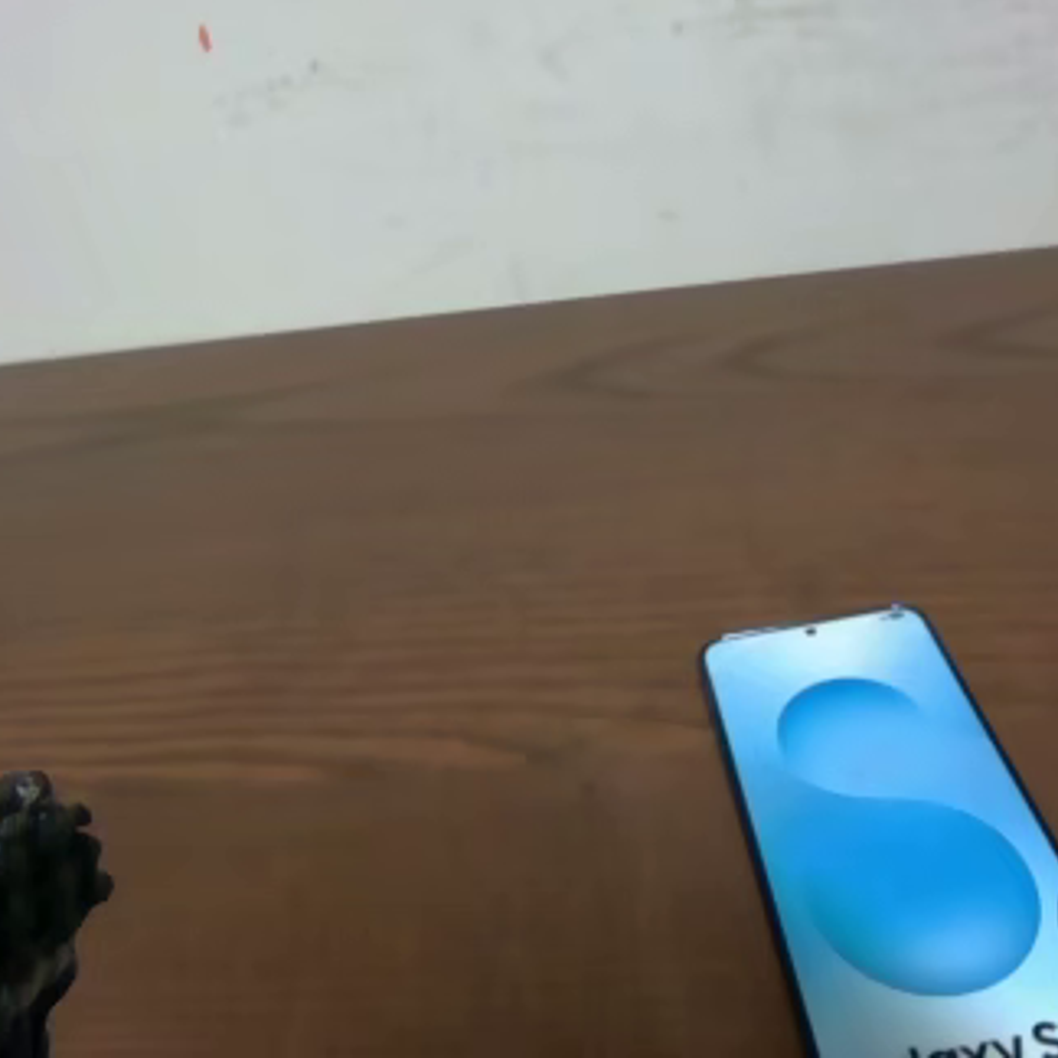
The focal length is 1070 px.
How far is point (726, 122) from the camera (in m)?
0.559
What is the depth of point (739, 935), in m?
0.263
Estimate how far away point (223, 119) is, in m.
0.557
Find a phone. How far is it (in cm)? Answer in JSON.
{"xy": [909, 857], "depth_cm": 26.5}
